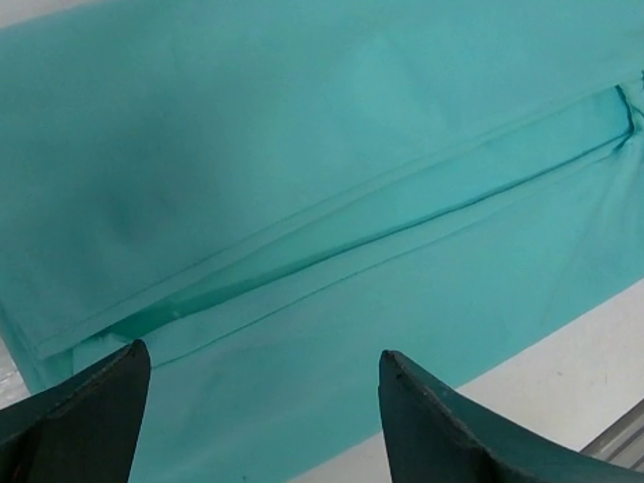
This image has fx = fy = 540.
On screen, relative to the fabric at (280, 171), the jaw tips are lower.
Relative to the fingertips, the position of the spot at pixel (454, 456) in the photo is lower.
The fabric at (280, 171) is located 12.2 centimeters from the end effector's fingertips.
